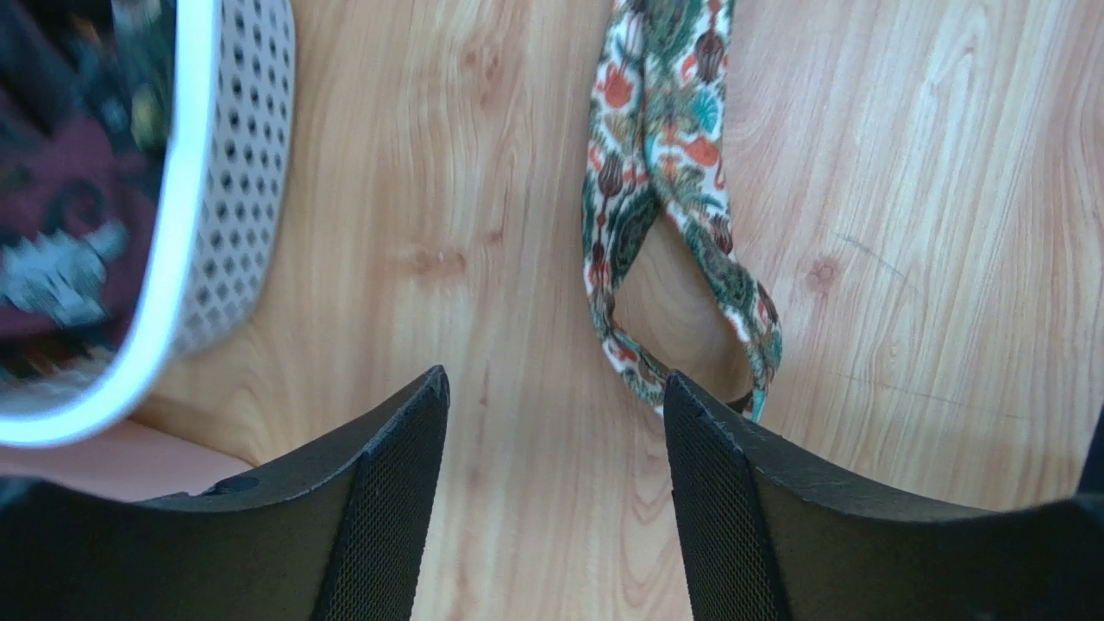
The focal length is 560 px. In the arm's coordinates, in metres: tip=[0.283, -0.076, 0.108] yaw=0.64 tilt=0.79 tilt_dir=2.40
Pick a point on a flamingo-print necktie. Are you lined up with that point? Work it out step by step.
Flamingo-print necktie: pixel (657, 97)
Going straight down, the gripper lands at: (598, 340)
Error right in the image ~ 0.022 m
Error up in the image ~ 0.097 m
Image right, in the arm's axes = (cos(yaw), sin(yaw)) = (cos(0.64), sin(0.64)) = (0.802, 0.597)
Image up, in the arm's axes = (-sin(yaw), cos(yaw)) = (-0.597, 0.802)
Move = error right * image right + error up * image up = 0.022 * (0.802, 0.597) + 0.097 * (-0.597, 0.802) = (-0.040, 0.091) m
New position = tip + move = (0.283, -0.076) + (-0.040, 0.091) = (0.243, 0.015) m
Distance to move = sqrt((-0.040)**2 + 0.091**2) = 0.099 m
Lined up (within 0.02 m)? 0.099 >= 0.02, so no
